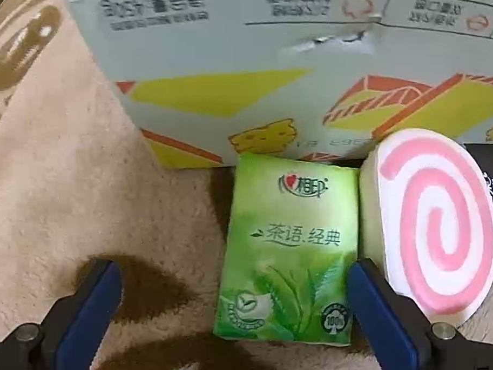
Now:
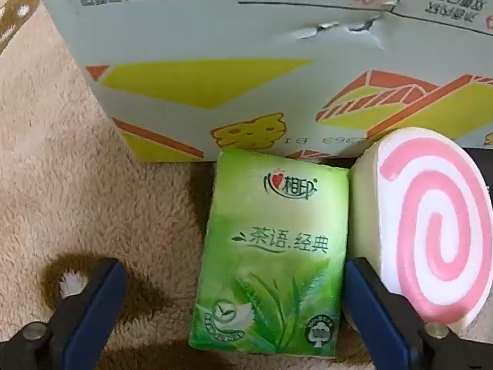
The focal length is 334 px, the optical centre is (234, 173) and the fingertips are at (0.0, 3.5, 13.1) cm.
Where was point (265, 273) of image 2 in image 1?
[282, 265]
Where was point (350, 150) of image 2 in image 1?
[357, 151]
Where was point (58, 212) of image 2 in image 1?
[89, 216]
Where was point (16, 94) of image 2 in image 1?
[44, 109]
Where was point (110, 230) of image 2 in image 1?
[138, 231]
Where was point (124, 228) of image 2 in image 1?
[151, 228]
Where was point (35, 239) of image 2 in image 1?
[66, 242]
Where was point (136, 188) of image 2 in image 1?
[161, 192]
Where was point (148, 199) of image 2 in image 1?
[173, 202]
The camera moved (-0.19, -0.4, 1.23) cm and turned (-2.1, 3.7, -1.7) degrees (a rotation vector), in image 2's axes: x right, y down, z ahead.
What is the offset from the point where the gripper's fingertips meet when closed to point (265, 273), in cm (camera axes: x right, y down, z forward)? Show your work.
In image 1: (282, 265)
Lens distortion: small
With the camera's turn undone = (282, 265) rotated by (2.1, -3.7, 1.7) degrees = (257, 252)
Shift in y = 252 - 273 = -21 px
Pixels from centre = 252 - 173 = 79 px
Depth = (focal length * move down - pixels from centre * move ahead) / shift = (334 * (-0.4) - 79 * 1.23) / (-21) = (-133.6 - 97.17) / (-21) = -230.77 / (-21) = 11.0 cm
Right of the camera = (x - centre x) * depth / focal length = (265 - 234) * 11.0 / 334 = 1.0 cm
Down from the camera = (y - centre y) * depth / focal length = (273 - 173) * 11.0 / 334 = 3.3 cm
Offset = (right, down, depth) - fingertips = (1.0, 3.3, 11.0) - (0.0, 3.5, 13.1) = (1.0, -0.2, -2.1) cm
If I closed now, would that point be between the fingertips? yes
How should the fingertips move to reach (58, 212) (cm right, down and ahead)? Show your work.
In image 1: (89, 216)
Lens distortion: too large to triangulate
Depth by eye ~ 14.0 cm
Right of the camera ~ -8.2 cm
Down from the camera ~ 1.8 cm
Offset = (right, down, depth) - fingertips = (-8.2, 1.8, 14.0) - (0.0, 3.5, 13.1) = (-8.2, -1.7, 0.9) cm
If I closed now, would that point be between the fingertips? no
